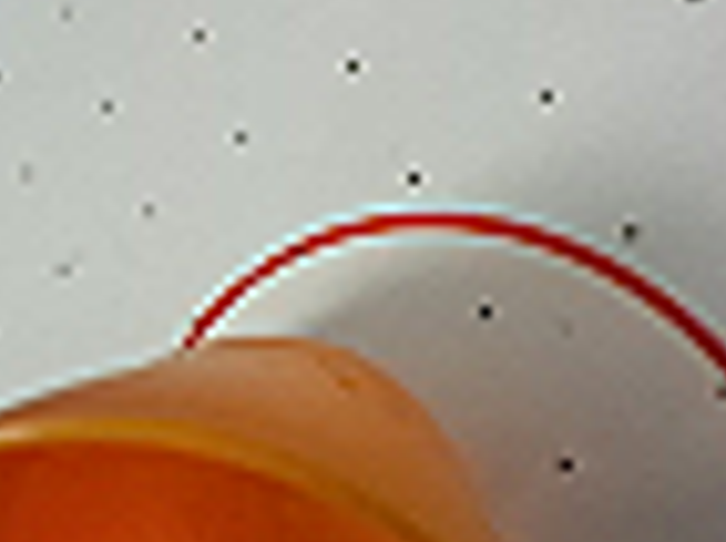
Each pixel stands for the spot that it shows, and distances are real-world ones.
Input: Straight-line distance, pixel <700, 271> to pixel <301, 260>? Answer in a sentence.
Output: In the real scene, pixel <700, 271> and pixel <301, 260> are separated by 6.8 cm, point to point.
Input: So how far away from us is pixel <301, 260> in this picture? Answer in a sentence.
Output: The z-distance from the camera to pixel <301, 260> is 16.7 cm.
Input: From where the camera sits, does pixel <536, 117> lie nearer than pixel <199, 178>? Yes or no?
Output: yes
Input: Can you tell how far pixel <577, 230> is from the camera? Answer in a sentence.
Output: Pixel <577, 230> lies at roughly 14.3 cm from the camera.
